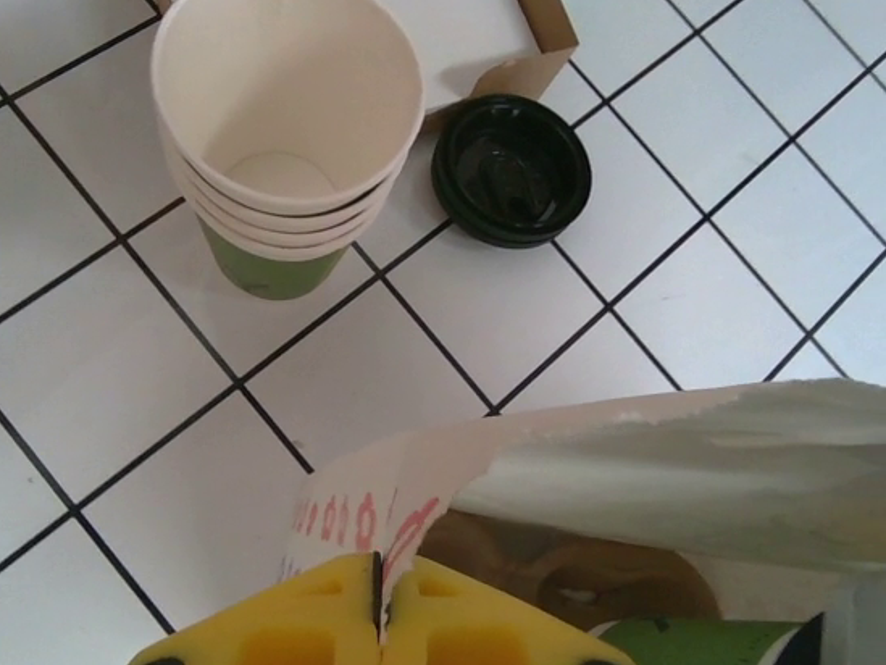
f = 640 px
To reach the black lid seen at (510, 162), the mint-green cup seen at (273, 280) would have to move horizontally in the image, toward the right.
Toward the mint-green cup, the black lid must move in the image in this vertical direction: down.
